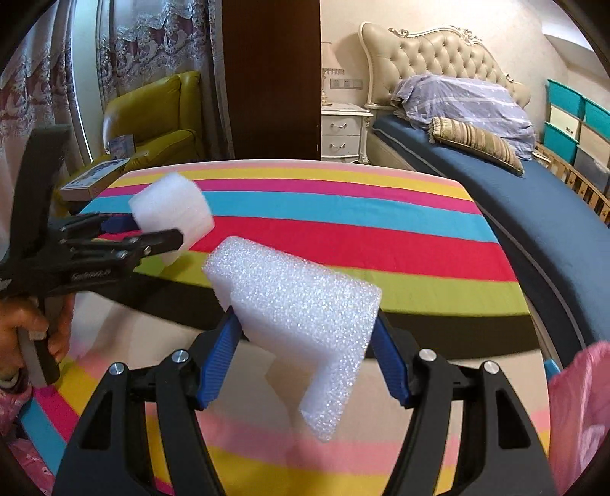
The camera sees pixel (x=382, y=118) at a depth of 145.9 cm.
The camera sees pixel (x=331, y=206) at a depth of 29.3 cm.
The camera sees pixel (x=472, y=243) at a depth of 23.7 cm.
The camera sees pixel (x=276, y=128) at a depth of 62.0 cm.
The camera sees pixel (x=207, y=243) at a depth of 24.9 cm.
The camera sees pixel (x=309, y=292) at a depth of 10.0 cm.
